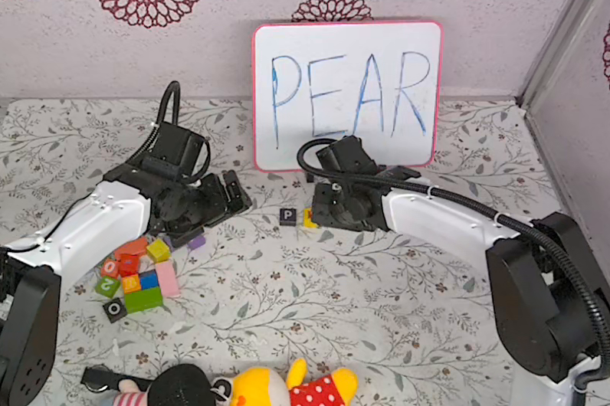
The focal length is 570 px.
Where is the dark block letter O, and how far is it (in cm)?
(113, 308), 92.4 cm
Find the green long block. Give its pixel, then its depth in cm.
(143, 299), 94.5 cm
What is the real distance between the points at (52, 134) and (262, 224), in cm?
48.3
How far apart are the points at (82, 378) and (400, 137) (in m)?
0.70
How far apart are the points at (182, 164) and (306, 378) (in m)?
0.36
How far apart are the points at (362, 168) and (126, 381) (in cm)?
46.1
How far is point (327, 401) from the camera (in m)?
0.79
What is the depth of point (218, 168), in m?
1.13
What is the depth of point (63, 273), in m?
0.52
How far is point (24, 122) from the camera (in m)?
1.20
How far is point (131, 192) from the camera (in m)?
0.65
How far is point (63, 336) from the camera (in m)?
0.91
